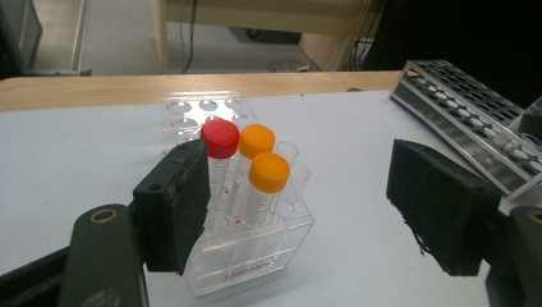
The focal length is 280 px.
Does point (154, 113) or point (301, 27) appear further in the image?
point (301, 27)

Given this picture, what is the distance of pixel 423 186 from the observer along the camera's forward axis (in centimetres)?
8.3

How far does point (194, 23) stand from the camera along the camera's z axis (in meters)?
1.381

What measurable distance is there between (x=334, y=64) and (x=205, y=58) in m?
0.893

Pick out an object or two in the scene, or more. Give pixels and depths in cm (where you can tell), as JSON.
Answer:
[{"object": "clear rack", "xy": [256, 252]}, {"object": "red-capped tube", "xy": [219, 150], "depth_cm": 14.5}]

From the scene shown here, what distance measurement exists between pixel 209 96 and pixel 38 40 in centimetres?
172.1

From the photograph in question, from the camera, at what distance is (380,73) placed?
0.629m

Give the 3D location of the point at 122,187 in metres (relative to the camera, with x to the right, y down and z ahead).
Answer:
(-0.137, 0.031, 0.255)

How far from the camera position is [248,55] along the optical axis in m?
2.021

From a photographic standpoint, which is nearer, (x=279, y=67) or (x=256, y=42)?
(x=279, y=67)

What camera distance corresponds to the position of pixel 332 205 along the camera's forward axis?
29.6 cm

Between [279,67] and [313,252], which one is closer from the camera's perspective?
[313,252]

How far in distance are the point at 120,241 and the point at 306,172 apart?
125 mm

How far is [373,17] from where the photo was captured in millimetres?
1694

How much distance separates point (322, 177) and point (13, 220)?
0.282 meters

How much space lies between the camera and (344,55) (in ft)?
6.082

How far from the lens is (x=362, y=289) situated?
236 millimetres

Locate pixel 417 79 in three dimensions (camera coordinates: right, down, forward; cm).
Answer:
(25.7, -12.9, 48.3)
